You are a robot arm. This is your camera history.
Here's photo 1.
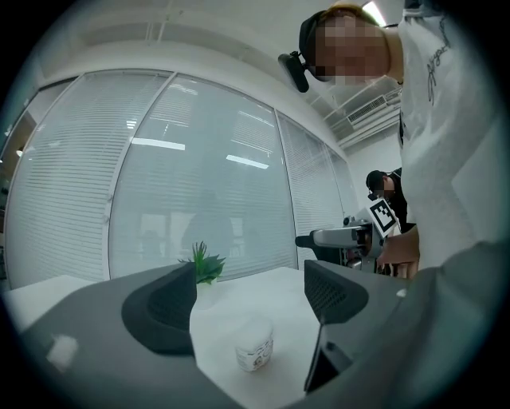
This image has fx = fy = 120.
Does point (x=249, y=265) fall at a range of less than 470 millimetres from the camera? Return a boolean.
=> false
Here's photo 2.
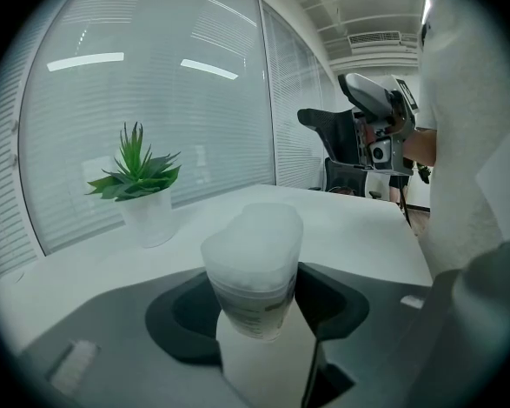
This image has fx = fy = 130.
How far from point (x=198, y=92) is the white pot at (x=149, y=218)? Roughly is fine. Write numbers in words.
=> four hundred eighty-five millimetres
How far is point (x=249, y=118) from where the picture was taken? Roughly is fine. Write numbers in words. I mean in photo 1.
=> eight hundred ninety-seven millimetres
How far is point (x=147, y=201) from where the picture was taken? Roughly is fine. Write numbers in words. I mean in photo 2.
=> one hundred seventy-seven millimetres
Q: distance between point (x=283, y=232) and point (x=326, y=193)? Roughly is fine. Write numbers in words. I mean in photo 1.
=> eight hundred fifty-five millimetres
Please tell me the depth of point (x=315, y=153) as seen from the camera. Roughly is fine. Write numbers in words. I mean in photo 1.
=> one thousand four hundred twelve millimetres
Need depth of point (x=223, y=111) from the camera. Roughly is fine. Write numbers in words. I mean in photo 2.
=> four hundred seventy-five millimetres
